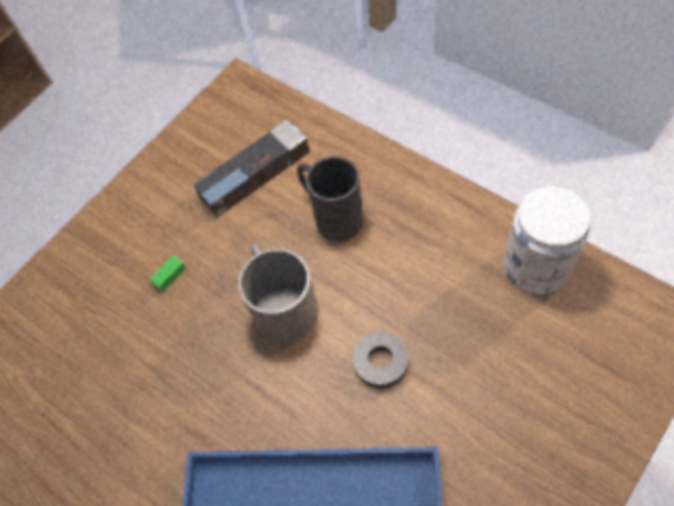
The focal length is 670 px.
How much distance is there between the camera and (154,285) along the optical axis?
37.15 inches

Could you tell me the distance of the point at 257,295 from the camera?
35.79 inches

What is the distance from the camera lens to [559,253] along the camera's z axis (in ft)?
2.604

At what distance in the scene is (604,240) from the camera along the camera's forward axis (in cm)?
195.9

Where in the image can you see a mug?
(278, 289)

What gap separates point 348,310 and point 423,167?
0.255 meters

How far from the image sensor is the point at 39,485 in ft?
2.722

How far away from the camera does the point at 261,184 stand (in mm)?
1014

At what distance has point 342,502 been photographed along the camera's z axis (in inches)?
30.91

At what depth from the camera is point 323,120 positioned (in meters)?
1.071

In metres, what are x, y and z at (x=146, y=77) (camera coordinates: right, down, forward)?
(-0.690, -0.632, 2.444)

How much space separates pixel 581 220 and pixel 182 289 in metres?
0.534

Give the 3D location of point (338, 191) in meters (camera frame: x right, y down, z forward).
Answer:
(0.002, -0.088, 0.969)
